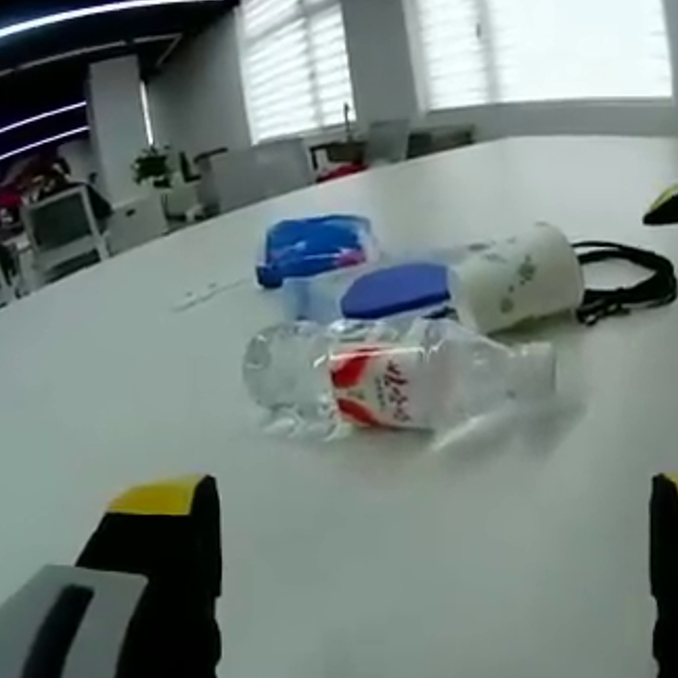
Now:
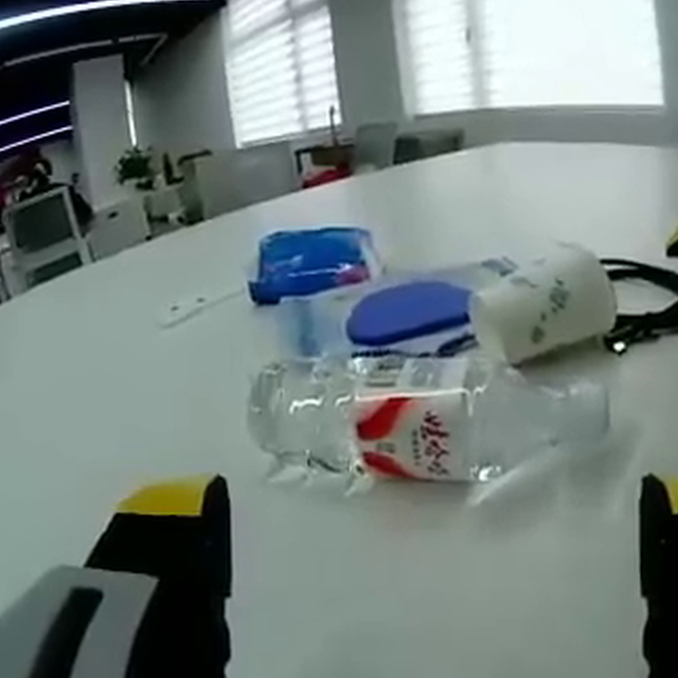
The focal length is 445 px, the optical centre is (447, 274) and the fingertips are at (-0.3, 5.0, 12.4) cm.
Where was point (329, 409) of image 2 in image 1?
[311, 369]
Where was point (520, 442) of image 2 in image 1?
[477, 394]
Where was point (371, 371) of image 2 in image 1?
[347, 328]
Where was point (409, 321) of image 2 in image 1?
[397, 297]
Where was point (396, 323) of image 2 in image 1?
[385, 299]
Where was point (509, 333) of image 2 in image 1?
[480, 304]
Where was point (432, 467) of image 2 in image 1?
[396, 414]
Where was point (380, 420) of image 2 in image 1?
[350, 369]
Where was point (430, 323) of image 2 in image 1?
[415, 299]
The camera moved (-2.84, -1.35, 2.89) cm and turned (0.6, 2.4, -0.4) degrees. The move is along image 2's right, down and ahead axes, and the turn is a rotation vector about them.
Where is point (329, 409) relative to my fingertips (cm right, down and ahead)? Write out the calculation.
In image 1: (311, 369)
Lens distortion: small
Without the rotation = (311, 369) rotated by (-0.6, -2.4, 0.4) degrees = (289, 374)
Shift in x = 289 − 329 = -40 px
Pixels from centre = 289 − 447 = -158 px
Depth = (focal length × move right − pixels from centre × move ahead) ÷ shift = (445 × (-2.84) − (-158) × 2.89) ÷ (-40) = (-1263.8 − (-456.62)) ÷ (-40) = -807.18 ÷ (-40) = 20.2 cm
Right of the camera ≈ -5.6 cm
Down from the camera ≈ 6.4 cm
From the fingertips = (right, down, depth) − fingertips = (-5.6, 6.4, 20.2) − (-0.3, 5.0, 12.4) = (-5.3, 1.4, 7.8) cm
Between the fingers? no
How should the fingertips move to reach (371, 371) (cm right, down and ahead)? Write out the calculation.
In image 1: (347, 328)
Lens distortion: small
Without the rotation = (347, 328) rotated by (-0.6, -2.4, 0.4) degrees = (327, 333)
Shift in x = 327 − 371 = -44 px
Pixels from centre = 327 − 447 = -120 px
Depth = (focal length × move right − pixels from centre × move ahead) ÷ shift = (445 × (-2.84) − (-120) × 2.89) ÷ (-44) = (-1263.8 − (-346.8)) ÷ (-44) = -917 ÷ (-44) = 20.8 cm
Right of the camera = (x − centre x) × depth ÷ focal length = (371 − 447) × 20.8 ÷ 445 = -3.6 cm
Down from the camera = (y − centre y) × depth ÷ focal length = (371 − 274) × 20.8 ÷ 445 = 4.5 cm
From the fingertips = (right, down, depth) − fingertips = (-3.6, 4.5, 20.8) − (-0.3, 5.0, 12.4) = (-3.3, -0.5, 8.4) cm
Between the fingers? no
